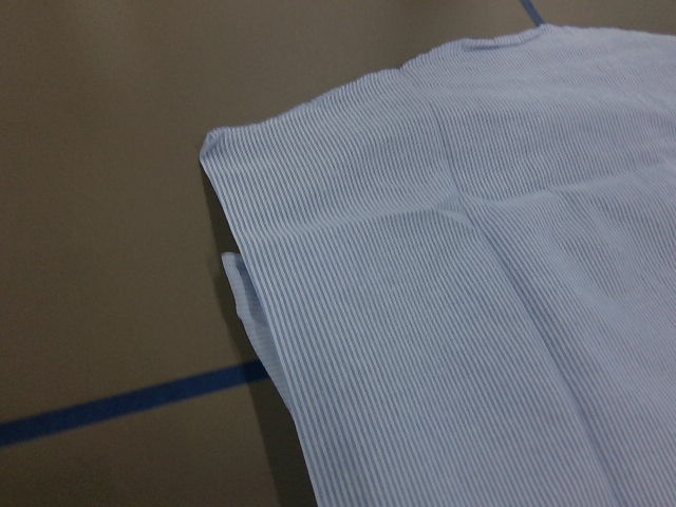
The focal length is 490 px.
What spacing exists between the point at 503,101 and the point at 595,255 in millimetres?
120

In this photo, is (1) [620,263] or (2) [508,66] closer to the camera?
(1) [620,263]

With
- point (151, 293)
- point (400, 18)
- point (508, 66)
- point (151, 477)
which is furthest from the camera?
point (400, 18)

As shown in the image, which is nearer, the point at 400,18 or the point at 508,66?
the point at 508,66

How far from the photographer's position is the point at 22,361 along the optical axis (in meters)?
0.225

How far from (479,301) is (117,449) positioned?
183 millimetres

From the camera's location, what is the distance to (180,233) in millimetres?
264

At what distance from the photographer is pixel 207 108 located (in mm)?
311

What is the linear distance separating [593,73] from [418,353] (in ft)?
0.887

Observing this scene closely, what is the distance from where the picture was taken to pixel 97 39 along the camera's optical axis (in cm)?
32.9

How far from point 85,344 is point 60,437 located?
0.137ft

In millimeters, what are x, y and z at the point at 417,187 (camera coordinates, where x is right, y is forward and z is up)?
(46, 288, 40)

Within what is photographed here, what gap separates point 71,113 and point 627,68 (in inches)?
15.49

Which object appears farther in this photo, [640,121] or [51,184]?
[640,121]

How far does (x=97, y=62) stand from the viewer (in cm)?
31.9

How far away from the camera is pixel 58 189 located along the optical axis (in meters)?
0.269

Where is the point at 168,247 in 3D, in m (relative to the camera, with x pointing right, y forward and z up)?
(-0.090, 0.260, 0.005)

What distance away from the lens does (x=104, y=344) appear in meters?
0.233

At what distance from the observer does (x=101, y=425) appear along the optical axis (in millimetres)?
218

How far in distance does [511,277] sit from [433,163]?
84mm

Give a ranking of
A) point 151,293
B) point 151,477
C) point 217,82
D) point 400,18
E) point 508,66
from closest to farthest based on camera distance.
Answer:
point 151,477 → point 151,293 → point 217,82 → point 508,66 → point 400,18

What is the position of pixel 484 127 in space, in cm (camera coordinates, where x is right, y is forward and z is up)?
(9.3, 31.5, 8.3)

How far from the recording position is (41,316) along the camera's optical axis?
9.26 inches
